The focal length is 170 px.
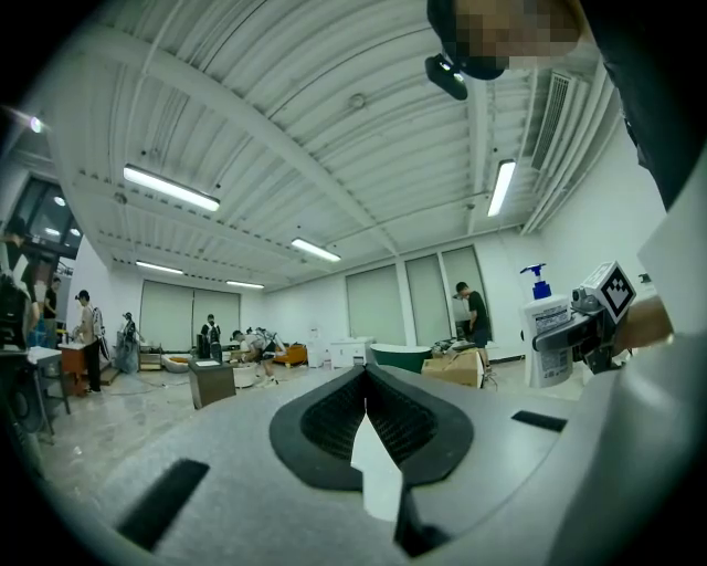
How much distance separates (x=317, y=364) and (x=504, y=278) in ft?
16.66

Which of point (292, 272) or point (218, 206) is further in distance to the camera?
point (292, 272)

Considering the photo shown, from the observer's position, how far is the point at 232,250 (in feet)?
10.33

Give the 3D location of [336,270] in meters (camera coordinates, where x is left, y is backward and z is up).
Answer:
(0.618, -4.672, 0.344)

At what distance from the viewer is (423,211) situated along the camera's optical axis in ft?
7.56

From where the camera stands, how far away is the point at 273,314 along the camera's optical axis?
5.98m

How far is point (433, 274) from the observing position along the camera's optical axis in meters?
3.65

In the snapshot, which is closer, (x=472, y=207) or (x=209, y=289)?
(x=472, y=207)

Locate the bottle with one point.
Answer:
[549,366]

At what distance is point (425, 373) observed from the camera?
6.649ft

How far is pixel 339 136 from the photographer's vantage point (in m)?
1.31

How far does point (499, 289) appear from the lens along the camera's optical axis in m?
2.84

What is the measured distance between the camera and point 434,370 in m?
1.97

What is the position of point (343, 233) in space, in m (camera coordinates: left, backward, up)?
(0.297, -3.170, 0.950)

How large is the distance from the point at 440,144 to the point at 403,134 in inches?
17.42

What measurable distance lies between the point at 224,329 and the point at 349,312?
15.466ft

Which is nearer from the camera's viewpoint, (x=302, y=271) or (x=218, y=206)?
(x=218, y=206)

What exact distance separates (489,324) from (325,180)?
151.73 inches
